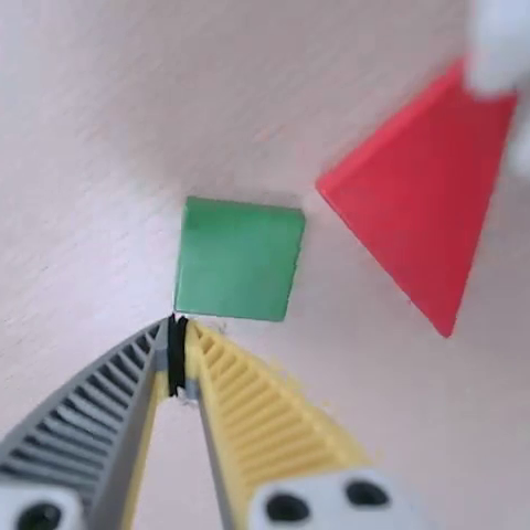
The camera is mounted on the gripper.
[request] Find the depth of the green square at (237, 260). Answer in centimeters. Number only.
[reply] 14.9
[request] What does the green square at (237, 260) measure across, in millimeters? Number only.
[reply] 35
